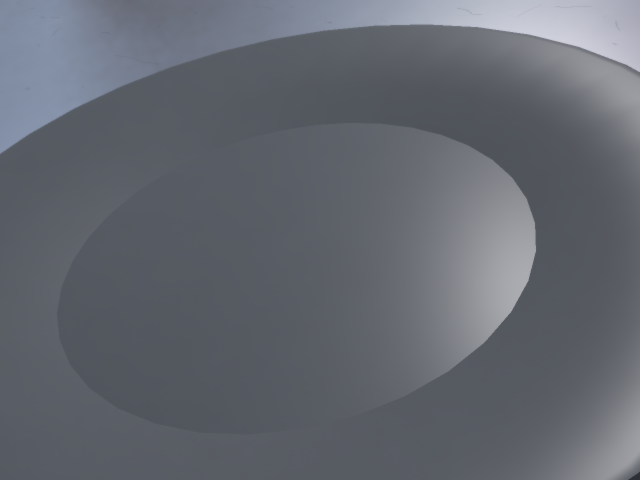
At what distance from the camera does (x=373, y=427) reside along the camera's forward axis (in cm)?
18.7

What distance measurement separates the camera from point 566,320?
0.655 feet

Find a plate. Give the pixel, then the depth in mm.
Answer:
(330, 267), 242 mm

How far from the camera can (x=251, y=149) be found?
1.012 feet

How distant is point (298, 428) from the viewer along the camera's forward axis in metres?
0.194

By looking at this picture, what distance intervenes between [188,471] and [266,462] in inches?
0.72

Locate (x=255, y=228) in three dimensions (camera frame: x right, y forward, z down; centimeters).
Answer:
(-2.2, 26.5, -0.4)

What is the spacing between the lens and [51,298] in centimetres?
25.4

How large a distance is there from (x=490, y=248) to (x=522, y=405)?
0.067 metres

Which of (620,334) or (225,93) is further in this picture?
(225,93)

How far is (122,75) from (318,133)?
0.142 m

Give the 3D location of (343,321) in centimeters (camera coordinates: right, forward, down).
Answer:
(0.7, 22.1, 2.3)

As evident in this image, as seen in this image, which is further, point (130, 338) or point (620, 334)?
point (130, 338)

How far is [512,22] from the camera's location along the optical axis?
1.204ft

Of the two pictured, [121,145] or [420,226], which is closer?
[420,226]

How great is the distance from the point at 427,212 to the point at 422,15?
0.172 metres

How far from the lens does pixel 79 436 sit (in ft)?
0.655

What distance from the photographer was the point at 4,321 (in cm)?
24.2
